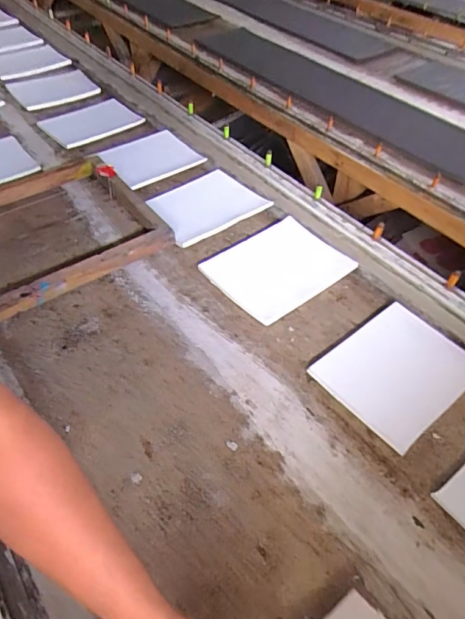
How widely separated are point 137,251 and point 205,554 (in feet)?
1.923

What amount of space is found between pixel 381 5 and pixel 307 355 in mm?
1916

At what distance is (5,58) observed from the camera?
1.483 meters

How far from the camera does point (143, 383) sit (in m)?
0.725

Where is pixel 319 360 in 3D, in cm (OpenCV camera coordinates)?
(15.6, 9.3, 75.0)

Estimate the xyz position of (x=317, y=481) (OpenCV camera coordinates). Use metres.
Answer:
(0.127, 0.260, 0.624)

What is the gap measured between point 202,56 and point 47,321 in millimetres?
1274

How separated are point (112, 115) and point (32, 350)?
81.7 centimetres

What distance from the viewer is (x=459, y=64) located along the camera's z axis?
160.8 centimetres

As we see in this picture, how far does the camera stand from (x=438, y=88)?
1.473 m

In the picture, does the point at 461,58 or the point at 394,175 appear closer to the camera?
the point at 394,175

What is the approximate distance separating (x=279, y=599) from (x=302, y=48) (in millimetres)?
1837

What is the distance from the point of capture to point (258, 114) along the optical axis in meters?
1.474

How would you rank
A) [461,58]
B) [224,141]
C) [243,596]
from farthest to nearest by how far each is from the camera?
[461,58] → [224,141] → [243,596]

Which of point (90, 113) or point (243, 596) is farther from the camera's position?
point (90, 113)

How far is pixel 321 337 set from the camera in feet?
2.607

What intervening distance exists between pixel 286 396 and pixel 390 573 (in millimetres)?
286

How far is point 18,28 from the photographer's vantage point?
1549 millimetres

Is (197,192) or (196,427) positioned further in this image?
(197,192)

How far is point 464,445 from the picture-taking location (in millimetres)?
654

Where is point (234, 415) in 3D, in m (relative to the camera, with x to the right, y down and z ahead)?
(0.004, 0.177, 0.694)

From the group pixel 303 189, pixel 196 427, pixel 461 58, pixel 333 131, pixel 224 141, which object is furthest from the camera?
pixel 461 58

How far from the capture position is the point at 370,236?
0.930 meters
